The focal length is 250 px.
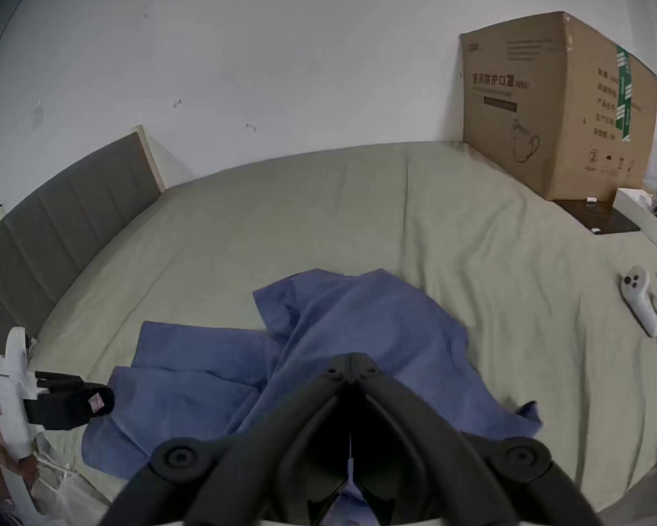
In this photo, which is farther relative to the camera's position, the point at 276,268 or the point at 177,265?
the point at 177,265

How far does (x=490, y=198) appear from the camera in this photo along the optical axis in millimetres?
477

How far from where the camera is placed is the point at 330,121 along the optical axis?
92.1cm

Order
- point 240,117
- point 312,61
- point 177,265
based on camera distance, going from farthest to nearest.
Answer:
point 240,117, point 312,61, point 177,265

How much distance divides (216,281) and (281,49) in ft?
3.042

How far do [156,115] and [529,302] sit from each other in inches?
58.96

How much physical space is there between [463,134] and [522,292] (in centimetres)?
93.6

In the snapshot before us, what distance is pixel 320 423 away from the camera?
0.068 metres

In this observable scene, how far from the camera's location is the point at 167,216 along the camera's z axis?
0.733m

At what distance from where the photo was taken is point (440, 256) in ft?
1.183

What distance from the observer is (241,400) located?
233mm

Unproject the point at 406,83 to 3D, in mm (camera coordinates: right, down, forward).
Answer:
(305, -727, 791)

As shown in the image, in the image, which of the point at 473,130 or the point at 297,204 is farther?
the point at 473,130

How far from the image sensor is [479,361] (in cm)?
22.0

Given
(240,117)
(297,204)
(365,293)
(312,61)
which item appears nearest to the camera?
(365,293)

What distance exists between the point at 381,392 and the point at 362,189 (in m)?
0.573

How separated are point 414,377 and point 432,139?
1053mm

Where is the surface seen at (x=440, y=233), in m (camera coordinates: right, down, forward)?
(0.199, -0.051, 0.406)

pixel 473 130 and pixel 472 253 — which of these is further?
pixel 473 130

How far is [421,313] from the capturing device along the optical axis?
259mm

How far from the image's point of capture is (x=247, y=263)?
17.09 inches

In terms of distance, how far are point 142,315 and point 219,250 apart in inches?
8.12

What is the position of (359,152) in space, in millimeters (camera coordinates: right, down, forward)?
(115, -417, 868)
